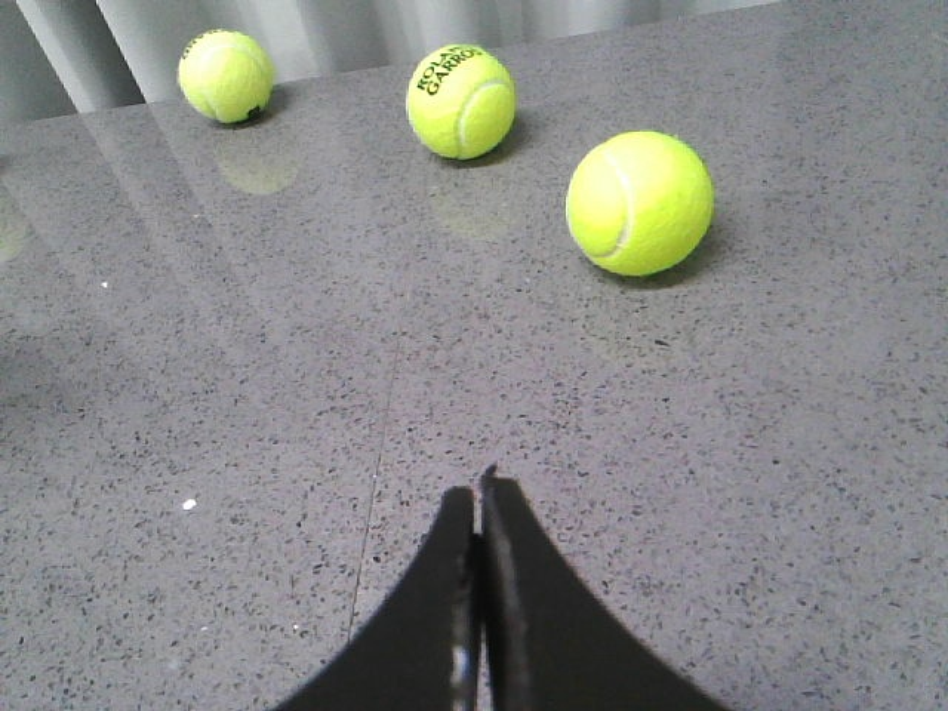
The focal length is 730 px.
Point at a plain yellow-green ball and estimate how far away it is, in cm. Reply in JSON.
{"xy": [640, 196], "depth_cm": 31.9}
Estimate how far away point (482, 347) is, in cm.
34.3
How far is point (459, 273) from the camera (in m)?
0.387
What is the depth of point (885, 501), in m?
0.254
